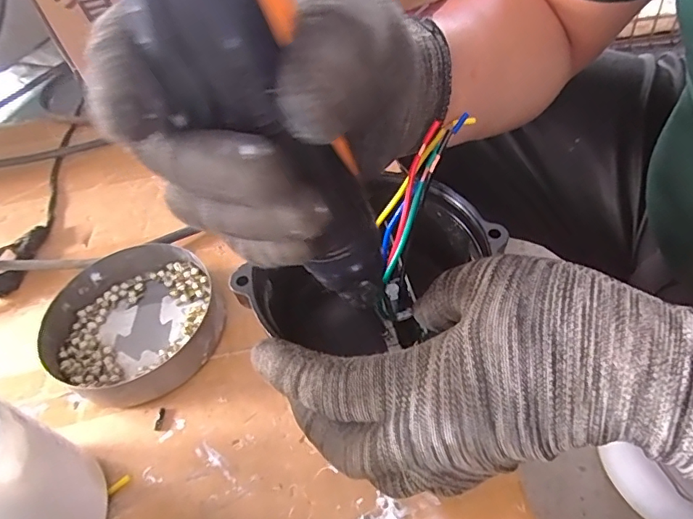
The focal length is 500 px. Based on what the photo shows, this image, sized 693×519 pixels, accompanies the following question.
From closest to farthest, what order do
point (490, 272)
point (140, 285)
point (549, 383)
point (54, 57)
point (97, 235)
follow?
point (549, 383)
point (490, 272)
point (140, 285)
point (97, 235)
point (54, 57)

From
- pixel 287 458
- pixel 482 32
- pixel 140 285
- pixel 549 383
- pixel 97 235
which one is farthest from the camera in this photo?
pixel 97 235

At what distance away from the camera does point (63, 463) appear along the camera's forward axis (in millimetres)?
253

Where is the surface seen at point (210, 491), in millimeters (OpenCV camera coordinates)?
(-72, 125, 273)

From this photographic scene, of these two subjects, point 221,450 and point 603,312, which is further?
point 221,450

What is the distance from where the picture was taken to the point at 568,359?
0.592 feet

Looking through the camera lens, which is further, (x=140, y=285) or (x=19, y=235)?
(x=19, y=235)

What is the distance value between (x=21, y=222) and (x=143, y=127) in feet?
1.189

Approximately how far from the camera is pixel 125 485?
0.281m

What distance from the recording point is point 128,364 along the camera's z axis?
32.9 cm

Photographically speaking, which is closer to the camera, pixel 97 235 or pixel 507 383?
pixel 507 383

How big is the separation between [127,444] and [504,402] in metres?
0.225

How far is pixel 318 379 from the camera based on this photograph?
198mm

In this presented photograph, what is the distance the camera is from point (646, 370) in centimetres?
17.3

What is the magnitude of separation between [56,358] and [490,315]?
0.276m

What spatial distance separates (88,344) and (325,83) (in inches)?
10.88

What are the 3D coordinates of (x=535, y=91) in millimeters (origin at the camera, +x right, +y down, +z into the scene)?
(142, -126, 361)

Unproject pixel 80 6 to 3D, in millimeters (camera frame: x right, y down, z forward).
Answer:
(-246, -236, 484)

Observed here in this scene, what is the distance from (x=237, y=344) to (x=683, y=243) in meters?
0.283

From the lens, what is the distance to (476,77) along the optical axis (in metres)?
0.291

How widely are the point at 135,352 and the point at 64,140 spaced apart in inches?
11.69

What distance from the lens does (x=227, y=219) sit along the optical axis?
17.8 centimetres

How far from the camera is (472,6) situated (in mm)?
340
